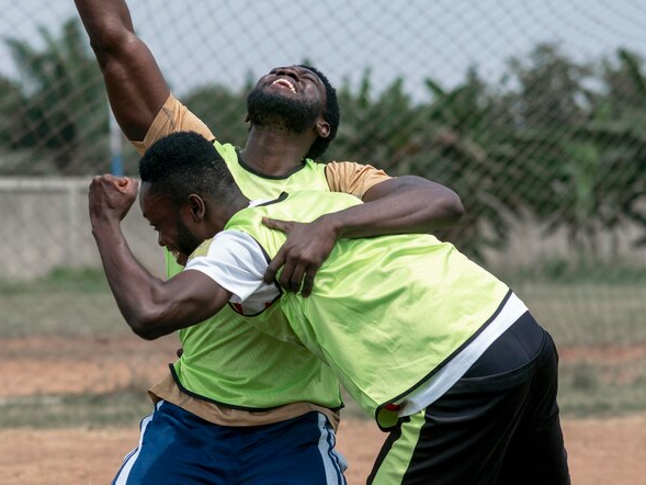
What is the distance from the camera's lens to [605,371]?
71.2 ft

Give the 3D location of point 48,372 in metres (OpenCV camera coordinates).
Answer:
(-2.60, 1.23, 21.06)

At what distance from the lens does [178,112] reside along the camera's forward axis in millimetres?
8117

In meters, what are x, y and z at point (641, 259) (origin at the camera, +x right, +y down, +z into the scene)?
(7.19, 0.38, 50.26)

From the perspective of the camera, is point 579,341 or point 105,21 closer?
point 105,21

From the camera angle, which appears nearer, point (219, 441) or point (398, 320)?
point (398, 320)

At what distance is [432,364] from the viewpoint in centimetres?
590

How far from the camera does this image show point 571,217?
40035mm

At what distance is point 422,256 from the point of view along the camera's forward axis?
6.20 metres

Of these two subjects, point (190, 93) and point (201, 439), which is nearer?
point (201, 439)

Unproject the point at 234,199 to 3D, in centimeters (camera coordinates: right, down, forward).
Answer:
(-27, -13, 668)

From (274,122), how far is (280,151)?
12 centimetres

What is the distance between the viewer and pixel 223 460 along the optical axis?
7082 mm

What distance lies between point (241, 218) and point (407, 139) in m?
14.0

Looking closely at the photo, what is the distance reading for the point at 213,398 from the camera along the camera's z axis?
7113 mm

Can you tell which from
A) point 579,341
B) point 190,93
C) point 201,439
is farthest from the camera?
point 579,341

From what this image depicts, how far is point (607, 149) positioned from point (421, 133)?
7575 mm

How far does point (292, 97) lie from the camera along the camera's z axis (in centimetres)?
761

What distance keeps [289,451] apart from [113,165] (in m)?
12.7

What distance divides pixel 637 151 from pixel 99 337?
661cm

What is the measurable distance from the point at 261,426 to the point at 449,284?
1.30 metres

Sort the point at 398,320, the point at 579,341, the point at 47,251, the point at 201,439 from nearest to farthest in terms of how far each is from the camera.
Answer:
the point at 398,320 → the point at 201,439 → the point at 579,341 → the point at 47,251

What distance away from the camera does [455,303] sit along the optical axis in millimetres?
6004
